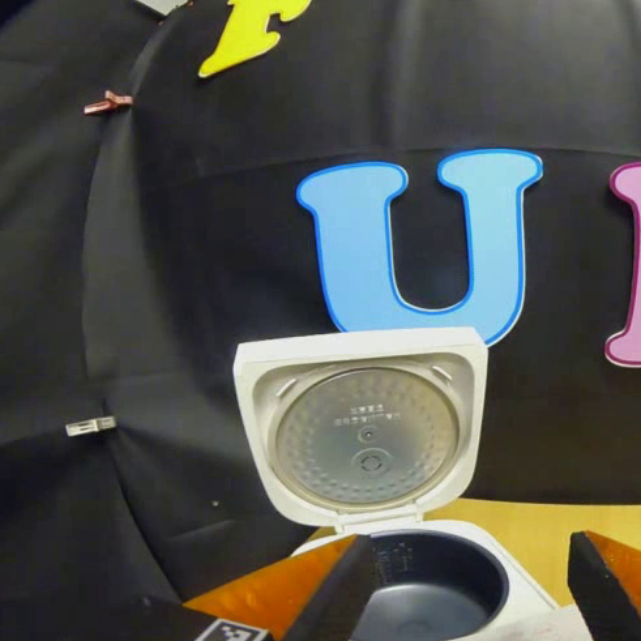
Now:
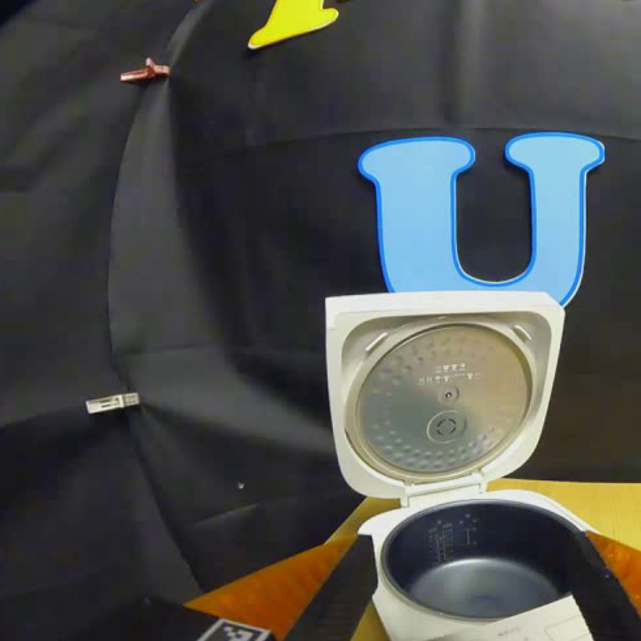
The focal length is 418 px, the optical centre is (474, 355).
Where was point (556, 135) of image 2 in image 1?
[491, 152]
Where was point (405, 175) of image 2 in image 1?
[340, 203]
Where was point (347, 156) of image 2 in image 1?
[287, 185]
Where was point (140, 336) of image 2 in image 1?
[113, 363]
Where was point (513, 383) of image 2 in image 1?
[438, 420]
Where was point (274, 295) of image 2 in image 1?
[231, 323]
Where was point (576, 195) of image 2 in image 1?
[513, 216]
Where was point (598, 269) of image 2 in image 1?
[541, 293]
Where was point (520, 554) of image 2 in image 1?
[454, 580]
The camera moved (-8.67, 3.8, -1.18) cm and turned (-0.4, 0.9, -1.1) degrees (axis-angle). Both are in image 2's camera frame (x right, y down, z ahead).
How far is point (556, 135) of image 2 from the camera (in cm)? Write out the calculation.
Match in image 1: (491, 152)
Lens distortion: too large to triangulate
Depth by eye ≈ 46.6 cm
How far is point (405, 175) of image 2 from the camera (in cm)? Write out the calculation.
Match in image 1: (340, 203)
Lens distortion: too large to triangulate
Depth by eye ≈ 51.3 cm
